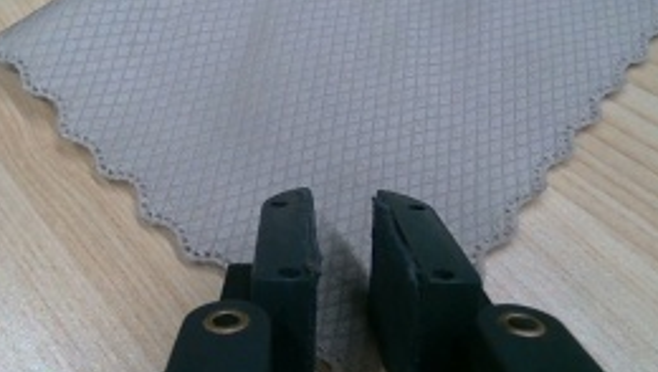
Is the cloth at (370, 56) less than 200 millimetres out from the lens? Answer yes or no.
yes

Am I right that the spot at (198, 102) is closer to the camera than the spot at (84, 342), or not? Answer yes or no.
no

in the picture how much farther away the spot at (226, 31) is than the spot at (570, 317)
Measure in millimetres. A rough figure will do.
36 millimetres

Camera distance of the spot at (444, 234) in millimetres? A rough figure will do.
84 millimetres

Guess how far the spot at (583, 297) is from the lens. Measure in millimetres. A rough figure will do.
115 millimetres

